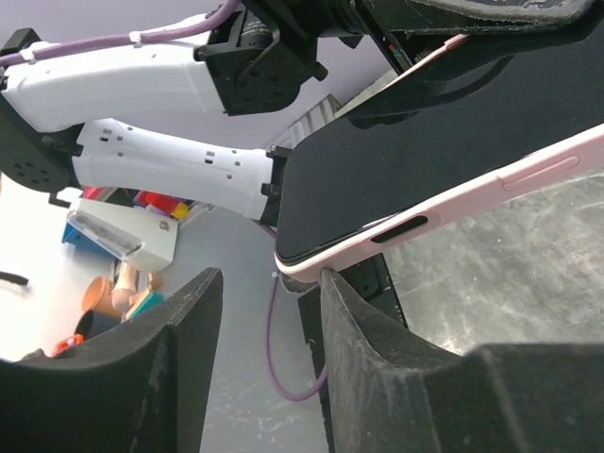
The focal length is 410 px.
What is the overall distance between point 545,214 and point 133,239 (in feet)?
2.19

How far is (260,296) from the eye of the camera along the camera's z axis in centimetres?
58.6

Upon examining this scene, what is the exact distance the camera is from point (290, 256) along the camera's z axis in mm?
152

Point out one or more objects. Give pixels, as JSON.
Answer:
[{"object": "case", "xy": [483, 184]}]

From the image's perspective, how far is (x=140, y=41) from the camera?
0.30 metres

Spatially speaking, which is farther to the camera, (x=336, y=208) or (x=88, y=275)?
(x=88, y=275)

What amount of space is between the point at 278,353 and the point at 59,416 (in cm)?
48.9

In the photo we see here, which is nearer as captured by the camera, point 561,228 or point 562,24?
point 562,24

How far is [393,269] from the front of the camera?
0.47 metres

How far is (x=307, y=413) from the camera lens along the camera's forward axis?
0.45 m

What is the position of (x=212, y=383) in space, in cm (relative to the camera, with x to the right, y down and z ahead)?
(-12.6, 22.0, 56.9)

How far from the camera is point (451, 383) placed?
0.04 metres

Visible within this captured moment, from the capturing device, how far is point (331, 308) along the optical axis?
0.11 m

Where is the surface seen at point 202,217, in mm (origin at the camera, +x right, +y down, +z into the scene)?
(-199, -18, 810)

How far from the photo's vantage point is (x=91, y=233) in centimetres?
74.9

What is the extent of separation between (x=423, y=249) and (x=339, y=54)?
0.37 metres

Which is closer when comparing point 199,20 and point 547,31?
point 547,31

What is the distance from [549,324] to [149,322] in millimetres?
353
